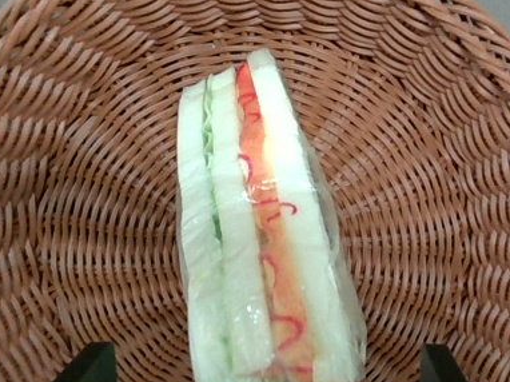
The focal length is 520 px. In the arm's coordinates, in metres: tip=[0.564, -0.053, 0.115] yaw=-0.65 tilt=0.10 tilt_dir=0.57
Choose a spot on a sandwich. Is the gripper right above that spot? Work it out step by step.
Sandwich: at (261, 262)
Spot straight below the gripper: (272, 353)
Error right in the image ≈ -0.003 m
Error up in the image ≈ 0.029 m
Image right, in the arm's axes = (cos(yaw), sin(yaw)) = (cos(-0.65), sin(-0.65)) = (0.796, -0.605)
Image up, in the arm's axes = (-sin(yaw), cos(yaw)) = (0.605, 0.796)
Move = error right * image right + error up * image up = -0.003 * (0.796, -0.605) + 0.029 * (0.605, 0.796) = (0.015, 0.025) m
Goal = tip + move = (0.564, -0.053) + (0.015, 0.025) = (0.579, -0.028) m
Distance to move = sqrt(0.015^2 + 0.025^2) = 0.029 m
Lined up (within 0.02 m)? 0.029 >= 0.02, so no
